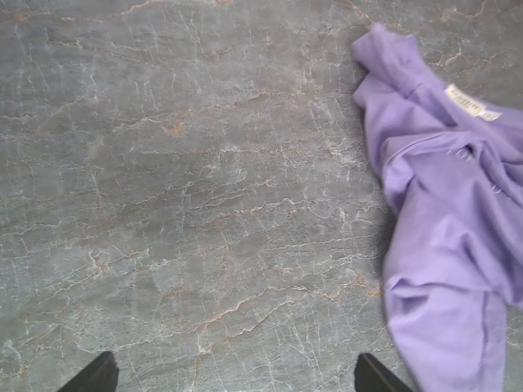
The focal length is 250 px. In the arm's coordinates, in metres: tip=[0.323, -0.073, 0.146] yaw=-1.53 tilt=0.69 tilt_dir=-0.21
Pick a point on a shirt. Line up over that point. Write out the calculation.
Shirt: at (471, 235)
Where the gripper would land: (203, 315)
Error right in the picture ≈ 0.260 m
Error up in the picture ≈ 0.067 m
Picture right, in the arm's axes = (cos(yaw), sin(yaw)) = (cos(-1.53), sin(-1.53)) = (0.041, -0.999)
Picture up, in the arm's axes = (-sin(yaw), cos(yaw)) = (0.999, 0.041)
Move = error right * picture right + error up * picture up = 0.260 * (0.041, -0.999) + 0.067 * (0.999, 0.041) = (0.078, -0.257) m
Goal = tip + move = (0.323, -0.073) + (0.078, -0.257) = (0.401, -0.330) m
Distance to move = sqrt(0.078^2 + (-0.257)^2) = 0.269 m
Lined up before the move (within 0.02 m)? 0.269 >= 0.02, so no
